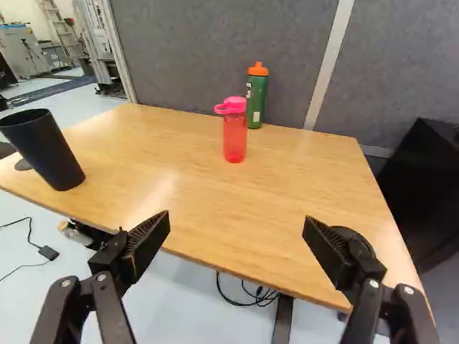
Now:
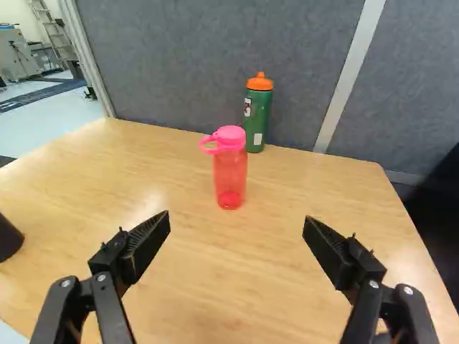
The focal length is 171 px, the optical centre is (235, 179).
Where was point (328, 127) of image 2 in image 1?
[313, 109]
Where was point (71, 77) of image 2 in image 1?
[80, 74]
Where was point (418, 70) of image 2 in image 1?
[381, 60]
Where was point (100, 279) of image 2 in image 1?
on the gripper
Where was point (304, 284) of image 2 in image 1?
[285, 203]
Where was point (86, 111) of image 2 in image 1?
[99, 104]
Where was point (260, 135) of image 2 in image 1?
[258, 113]
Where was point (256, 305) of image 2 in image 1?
[251, 211]
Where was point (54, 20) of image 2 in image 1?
[63, 19]
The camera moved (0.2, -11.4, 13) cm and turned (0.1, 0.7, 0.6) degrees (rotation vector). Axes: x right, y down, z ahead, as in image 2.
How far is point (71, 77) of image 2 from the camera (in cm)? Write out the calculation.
Match in image 1: (80, 74)
Lens distortion: too large to triangulate
Estimated depth ≈ 431.4 cm
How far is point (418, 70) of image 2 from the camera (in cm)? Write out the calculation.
Match in image 1: (381, 60)
Lens distortion: too large to triangulate
Estimated depth ≈ 40.2 cm
